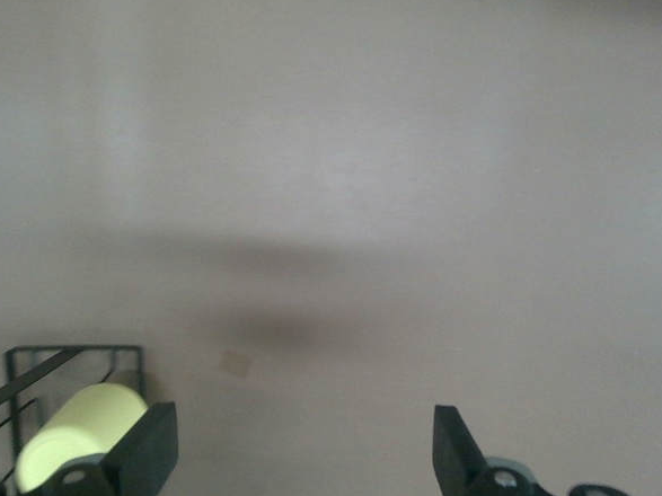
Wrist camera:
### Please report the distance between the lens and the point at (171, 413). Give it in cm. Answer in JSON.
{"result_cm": 14.3}

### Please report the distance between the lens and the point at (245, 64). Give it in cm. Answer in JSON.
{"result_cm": 42.6}

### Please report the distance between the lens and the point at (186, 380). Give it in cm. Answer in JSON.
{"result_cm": 45.5}

